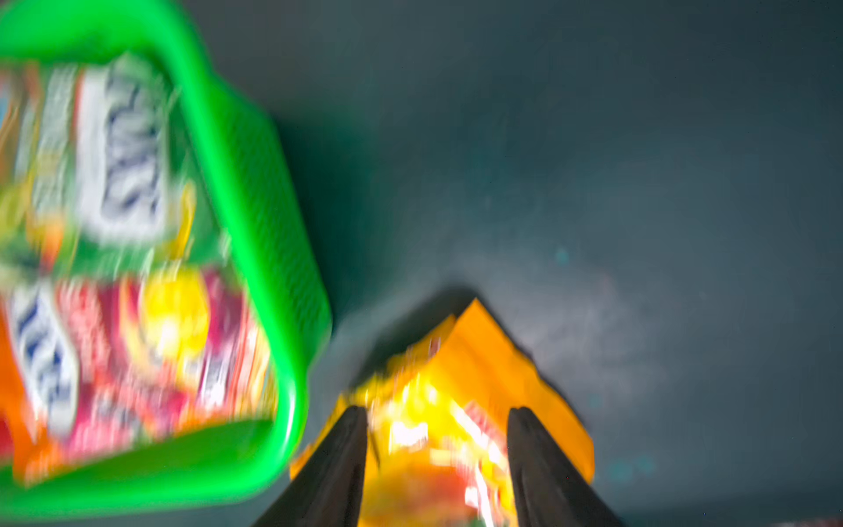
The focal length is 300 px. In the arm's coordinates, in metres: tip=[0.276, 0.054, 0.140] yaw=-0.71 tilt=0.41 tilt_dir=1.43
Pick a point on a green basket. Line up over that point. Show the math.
Green basket: pixel (217, 465)
Spot straight below the gripper: (466, 318)
Offset right in the image ~ -0.145 m
Offset up in the image ~ -0.081 m
Image right, in the arm's axes = (cos(yaw), sin(yaw)) = (cos(-0.71), sin(-0.71)) = (0.758, -0.652)
Image up, in the arm's axes = (-sin(yaw), cos(yaw)) = (0.652, 0.758)
Move = offset right * image right + offset up * image up = -0.145 * (0.758, -0.652) + (-0.081) * (0.652, 0.758) = (-0.163, 0.033) m
New position = tip + move = (0.276, 0.054) + (-0.163, 0.033) = (0.113, 0.087) m
Distance to move = sqrt((-0.163)**2 + 0.033**2) = 0.166 m
Lined up to begin with (within 0.02 m)? 0.166 >= 0.02, so no
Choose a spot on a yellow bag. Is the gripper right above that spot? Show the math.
Yellow bag: pixel (449, 388)
Spot straight below the gripper: (466, 318)
Offset right in the image ~ -0.006 m
Offset up in the image ~ -0.030 m
Image right, in the arm's axes = (cos(yaw), sin(yaw)) = (cos(-0.71), sin(-0.71)) = (0.758, -0.652)
Image up, in the arm's axes = (-sin(yaw), cos(yaw)) = (0.652, 0.758)
Move = offset right * image right + offset up * image up = -0.006 * (0.758, -0.652) + (-0.030) * (0.652, 0.758) = (-0.024, -0.019) m
New position = tip + move = (0.276, 0.054) + (-0.024, -0.019) = (0.252, 0.035) m
Distance to move = sqrt((-0.024)**2 + (-0.019)**2) = 0.031 m
Lined up (within 0.02 m)? 0.031 >= 0.02, so no
